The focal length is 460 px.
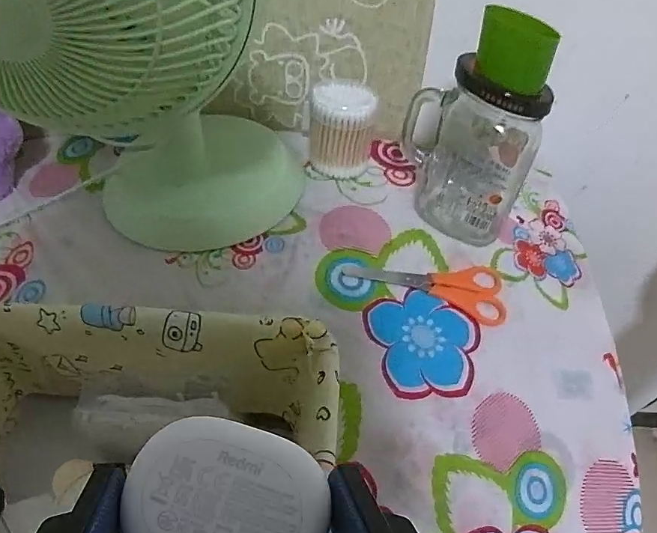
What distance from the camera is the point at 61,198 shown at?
37.2 cm

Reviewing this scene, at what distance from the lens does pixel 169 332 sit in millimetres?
185

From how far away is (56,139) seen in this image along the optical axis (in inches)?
17.17

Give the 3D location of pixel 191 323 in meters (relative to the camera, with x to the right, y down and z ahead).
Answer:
(-0.057, 0.023, 0.184)

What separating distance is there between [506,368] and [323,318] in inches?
5.28

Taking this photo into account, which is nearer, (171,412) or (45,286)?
(171,412)

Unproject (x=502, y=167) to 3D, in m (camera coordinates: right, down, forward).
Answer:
(0.125, -0.074, 0.309)

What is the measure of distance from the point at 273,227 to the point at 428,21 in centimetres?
23.9

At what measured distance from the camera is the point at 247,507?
91 mm

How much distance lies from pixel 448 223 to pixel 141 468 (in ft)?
1.034

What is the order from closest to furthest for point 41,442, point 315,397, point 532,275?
1. point 315,397
2. point 41,442
3. point 532,275

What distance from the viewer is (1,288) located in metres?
0.301

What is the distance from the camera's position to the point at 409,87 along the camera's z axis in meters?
0.424

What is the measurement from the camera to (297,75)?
417mm

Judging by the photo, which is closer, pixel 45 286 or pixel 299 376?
pixel 299 376

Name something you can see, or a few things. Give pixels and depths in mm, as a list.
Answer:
- yellow fabric storage box (147, 325): 184 mm
- pale grey Redmi earbud case (225, 503): 91 mm
- flower-print tablecloth (493, 414): 278 mm

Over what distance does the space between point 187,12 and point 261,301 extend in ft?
0.647

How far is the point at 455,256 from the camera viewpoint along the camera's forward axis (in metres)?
0.364
